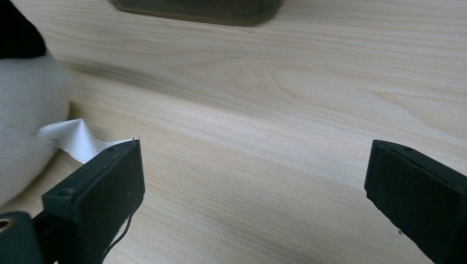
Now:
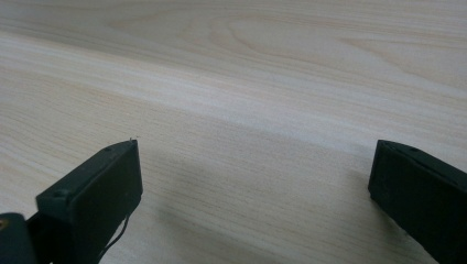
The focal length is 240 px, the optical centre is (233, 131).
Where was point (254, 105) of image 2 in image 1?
[299, 149]
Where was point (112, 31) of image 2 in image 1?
[174, 76]
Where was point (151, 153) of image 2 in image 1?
[215, 187]
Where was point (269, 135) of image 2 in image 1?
[311, 177]
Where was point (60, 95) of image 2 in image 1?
[135, 132]
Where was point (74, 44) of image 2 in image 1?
[143, 87]
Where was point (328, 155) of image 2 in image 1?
[362, 197]
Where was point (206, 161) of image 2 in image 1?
[260, 196]
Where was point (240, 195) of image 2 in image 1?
[289, 226]
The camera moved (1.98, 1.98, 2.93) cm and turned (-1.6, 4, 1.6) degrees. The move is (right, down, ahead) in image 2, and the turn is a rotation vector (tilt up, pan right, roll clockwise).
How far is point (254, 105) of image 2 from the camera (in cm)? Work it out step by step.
In image 1: (299, 149)
Lens distortion: small
With the camera's turn undone = (299, 149) rotated by (1.6, -4, -1.6) degrees = (282, 140)
Parallax in y = 140 - 105 = 35 px
Pixels from centre = 140 - 131 = 9 px
Depth = (focal length * move down - pixels from centre * move ahead) / parallax = (240 * 1.98 - 9 * 2.93) / 35 = (475.2 - 26.37) / 35 = 448.83 / 35 = 12.8 cm
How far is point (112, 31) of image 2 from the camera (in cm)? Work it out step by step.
In image 1: (174, 76)
Lens distortion: small
With the camera's turn undone = (174, 76) rotated by (1.6, -4, -1.6) degrees = (154, 70)
Parallax in x = 154 - 112 = 42 px
Pixels from centre = 154 - 233 = -79 px
Depth = (focal length * move right - pixels from centre * move ahead) / parallax = (240 * 1.98 - (-79) * 2.93) / 42 = (475.2 - (-231.47)) / 42 = 706.67 / 42 = 16.8 cm
